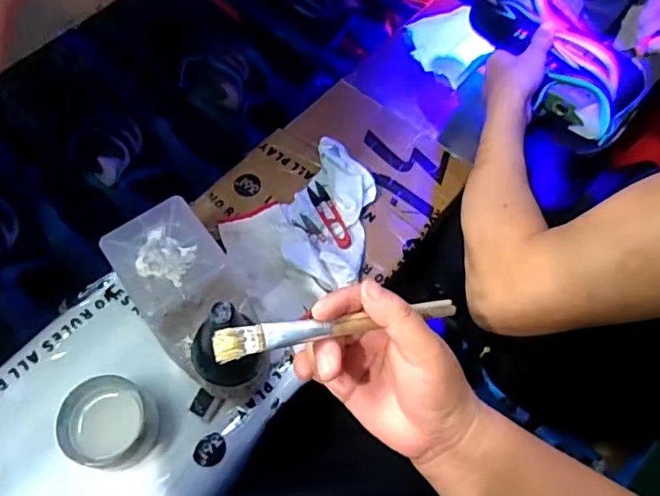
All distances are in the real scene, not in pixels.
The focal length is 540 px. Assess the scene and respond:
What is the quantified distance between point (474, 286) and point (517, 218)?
0.076 meters

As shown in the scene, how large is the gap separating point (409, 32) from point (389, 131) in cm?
19.8

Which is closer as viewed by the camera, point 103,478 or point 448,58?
point 103,478

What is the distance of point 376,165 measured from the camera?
72.7cm

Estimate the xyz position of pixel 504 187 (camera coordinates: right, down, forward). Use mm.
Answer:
(175, -60, 542)

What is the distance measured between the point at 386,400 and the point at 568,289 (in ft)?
0.698

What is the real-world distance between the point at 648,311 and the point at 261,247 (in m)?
0.403

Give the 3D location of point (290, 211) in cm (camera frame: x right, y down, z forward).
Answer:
(-4.9, -4.6, 67.5)

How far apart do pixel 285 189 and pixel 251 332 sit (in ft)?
1.384

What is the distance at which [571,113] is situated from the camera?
0.630 meters

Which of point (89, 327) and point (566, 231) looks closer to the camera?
point (566, 231)

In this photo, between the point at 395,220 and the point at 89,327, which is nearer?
the point at 89,327

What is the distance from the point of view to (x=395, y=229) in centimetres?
68.2

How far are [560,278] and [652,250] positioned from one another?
2.89 inches

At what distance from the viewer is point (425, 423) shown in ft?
1.055

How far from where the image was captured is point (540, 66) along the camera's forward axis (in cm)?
61.9

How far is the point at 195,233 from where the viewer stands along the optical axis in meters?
0.544

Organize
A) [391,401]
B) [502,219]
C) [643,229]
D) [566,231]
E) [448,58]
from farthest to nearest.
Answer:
[448,58] > [502,219] > [566,231] > [643,229] > [391,401]

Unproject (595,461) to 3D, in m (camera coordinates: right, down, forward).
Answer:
(0.398, 0.320, 0.813)

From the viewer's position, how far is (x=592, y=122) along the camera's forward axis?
0.619 m

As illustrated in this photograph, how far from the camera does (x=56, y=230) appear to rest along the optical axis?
0.696 m

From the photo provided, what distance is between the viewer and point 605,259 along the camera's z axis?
0.439 meters

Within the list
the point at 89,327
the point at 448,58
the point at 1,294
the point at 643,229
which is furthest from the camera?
the point at 448,58
